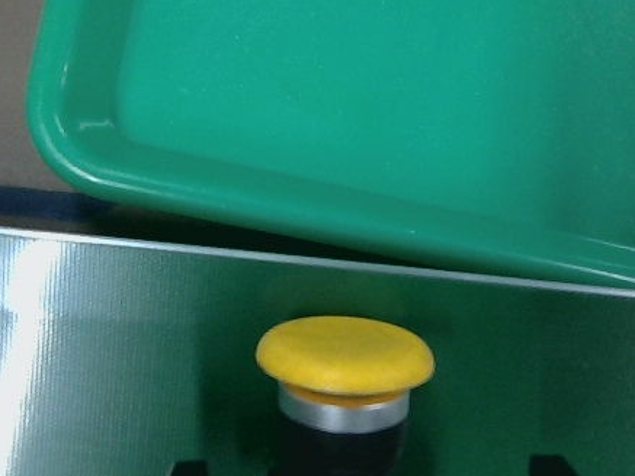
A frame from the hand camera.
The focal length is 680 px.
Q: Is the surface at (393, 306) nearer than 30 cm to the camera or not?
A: yes
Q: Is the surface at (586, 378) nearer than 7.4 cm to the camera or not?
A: no
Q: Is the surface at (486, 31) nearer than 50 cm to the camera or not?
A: yes
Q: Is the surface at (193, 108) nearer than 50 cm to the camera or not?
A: yes
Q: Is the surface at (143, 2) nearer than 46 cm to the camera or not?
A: yes
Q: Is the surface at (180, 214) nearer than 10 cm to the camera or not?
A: no
